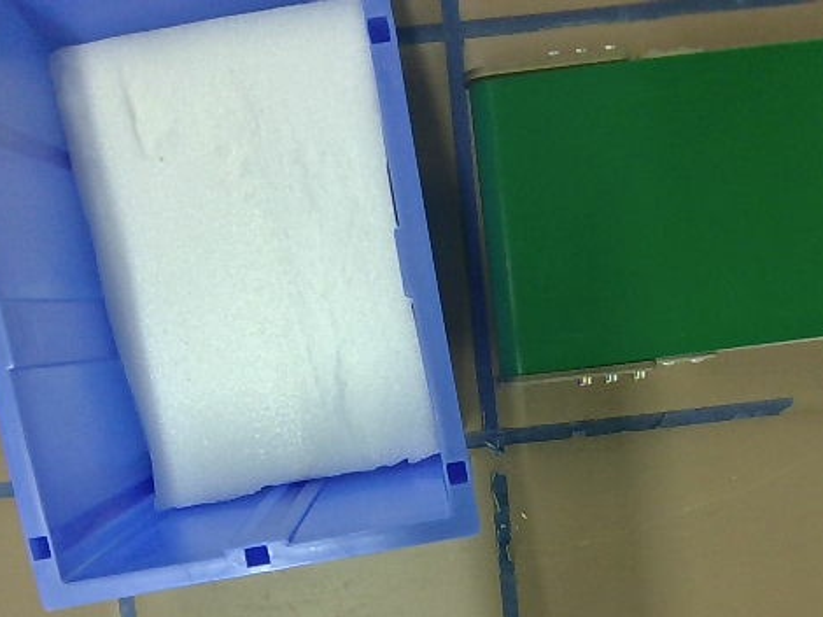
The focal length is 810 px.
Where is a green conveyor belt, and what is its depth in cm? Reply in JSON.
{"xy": [699, 202], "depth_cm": 41.1}
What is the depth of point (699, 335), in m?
0.419
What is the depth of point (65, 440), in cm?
38.9
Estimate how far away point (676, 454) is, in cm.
50.1
